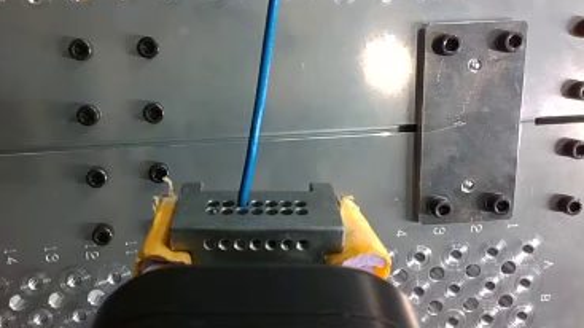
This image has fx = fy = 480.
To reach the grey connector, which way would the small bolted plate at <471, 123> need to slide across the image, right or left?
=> left
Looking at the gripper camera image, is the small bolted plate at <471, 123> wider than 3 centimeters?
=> Yes.
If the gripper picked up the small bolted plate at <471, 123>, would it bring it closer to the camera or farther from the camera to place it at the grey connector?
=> closer
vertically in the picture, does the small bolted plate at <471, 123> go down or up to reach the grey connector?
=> down
